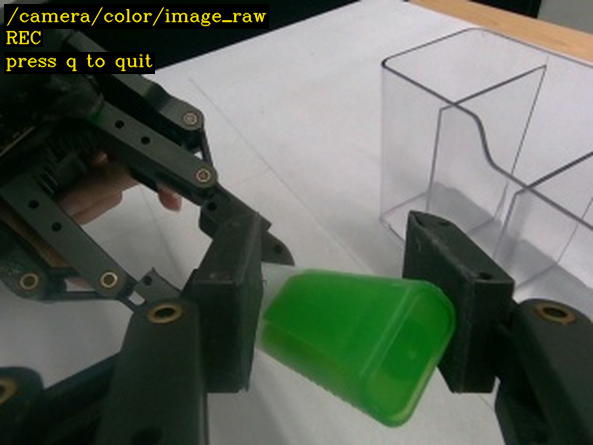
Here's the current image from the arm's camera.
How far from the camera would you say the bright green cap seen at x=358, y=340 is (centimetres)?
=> 7.2
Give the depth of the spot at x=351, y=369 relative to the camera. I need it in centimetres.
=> 6.9
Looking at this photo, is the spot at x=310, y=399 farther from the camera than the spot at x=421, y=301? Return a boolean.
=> true
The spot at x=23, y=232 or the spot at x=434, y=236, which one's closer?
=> spot at x=434, y=236
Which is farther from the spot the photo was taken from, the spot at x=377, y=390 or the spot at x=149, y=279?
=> spot at x=149, y=279
